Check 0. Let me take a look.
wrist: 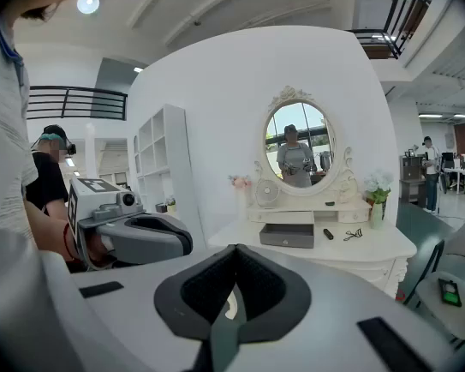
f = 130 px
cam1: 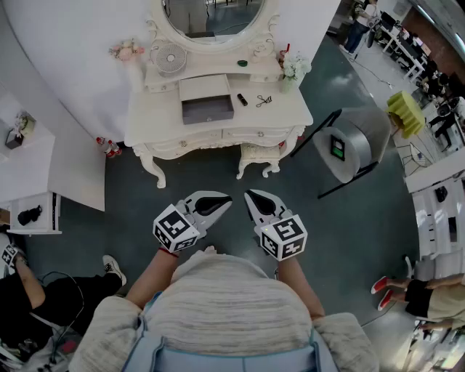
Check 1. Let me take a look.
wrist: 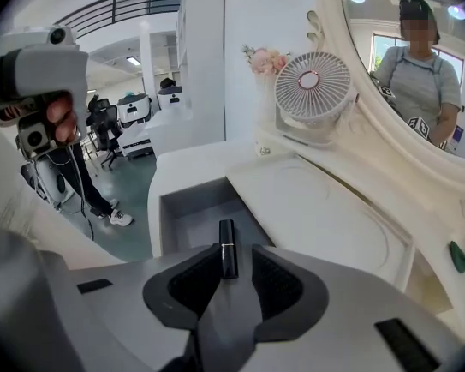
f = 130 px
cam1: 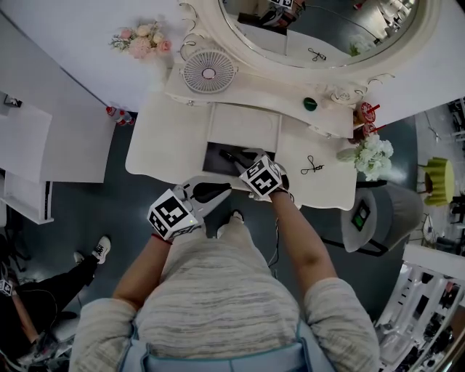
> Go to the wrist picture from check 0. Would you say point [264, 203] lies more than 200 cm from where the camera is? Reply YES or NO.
NO
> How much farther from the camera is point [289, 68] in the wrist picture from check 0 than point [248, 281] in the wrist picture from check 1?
50.9 cm
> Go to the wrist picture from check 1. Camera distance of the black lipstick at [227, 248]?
14.8 cm
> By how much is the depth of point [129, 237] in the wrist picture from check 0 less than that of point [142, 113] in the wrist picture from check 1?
159.7 cm
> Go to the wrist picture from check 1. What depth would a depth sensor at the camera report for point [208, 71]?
70.6 cm
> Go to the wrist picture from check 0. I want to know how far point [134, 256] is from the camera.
9.3 cm
